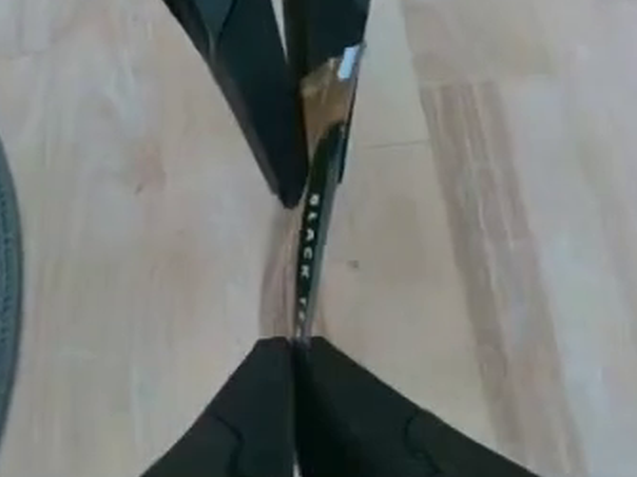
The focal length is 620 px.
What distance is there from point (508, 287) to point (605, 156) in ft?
0.19

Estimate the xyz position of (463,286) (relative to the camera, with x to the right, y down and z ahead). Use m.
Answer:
(0.044, 0.015, 0.202)

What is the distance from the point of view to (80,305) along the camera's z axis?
0.655 feet

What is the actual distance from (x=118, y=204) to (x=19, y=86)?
7.1cm

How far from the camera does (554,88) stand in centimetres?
22.8

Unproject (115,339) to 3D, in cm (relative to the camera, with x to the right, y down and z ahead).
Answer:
(-6.7, 3.3, 19.6)

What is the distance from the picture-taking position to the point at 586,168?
216mm

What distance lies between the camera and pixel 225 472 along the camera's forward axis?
0.06 m

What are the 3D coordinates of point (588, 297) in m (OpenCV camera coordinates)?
(0.081, 0.018, 0.200)

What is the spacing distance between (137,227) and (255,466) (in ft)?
0.53

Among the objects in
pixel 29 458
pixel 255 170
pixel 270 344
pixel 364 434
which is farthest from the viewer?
pixel 255 170

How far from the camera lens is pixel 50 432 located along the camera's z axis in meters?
0.18

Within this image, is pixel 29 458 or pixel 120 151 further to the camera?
pixel 120 151

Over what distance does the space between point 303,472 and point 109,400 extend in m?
0.12

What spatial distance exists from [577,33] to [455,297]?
4.36 inches

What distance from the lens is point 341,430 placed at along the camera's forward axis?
0.07 m

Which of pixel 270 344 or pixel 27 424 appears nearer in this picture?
pixel 270 344

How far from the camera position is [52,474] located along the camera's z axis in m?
0.18

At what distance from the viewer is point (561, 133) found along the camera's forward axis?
8.72 inches

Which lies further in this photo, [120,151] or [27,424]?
[120,151]

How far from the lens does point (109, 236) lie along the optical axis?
209 mm

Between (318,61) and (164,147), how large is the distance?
0.391ft

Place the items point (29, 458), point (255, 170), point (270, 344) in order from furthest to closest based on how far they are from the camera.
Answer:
point (255, 170), point (29, 458), point (270, 344)
